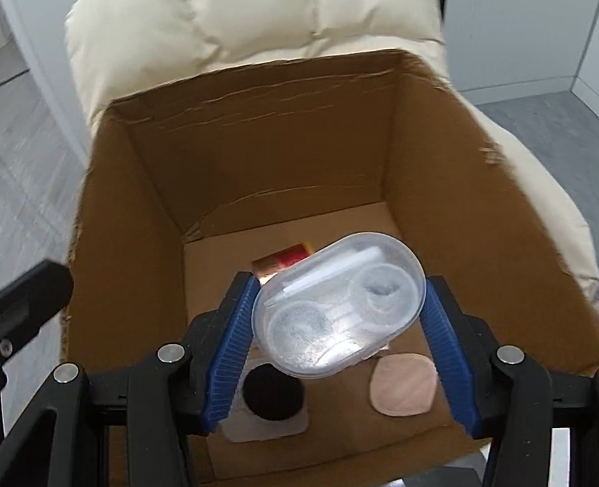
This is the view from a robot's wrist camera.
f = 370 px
does the point at (30,154) sit further than 0.7 metres away from the lens
True or false?
True.
Which one's nearer, the point at (515,86) or the point at (349,206)?
point at (349,206)
Any idea how far the point at (349,206) is from the point at (188,185) (m)? Number only.
0.198
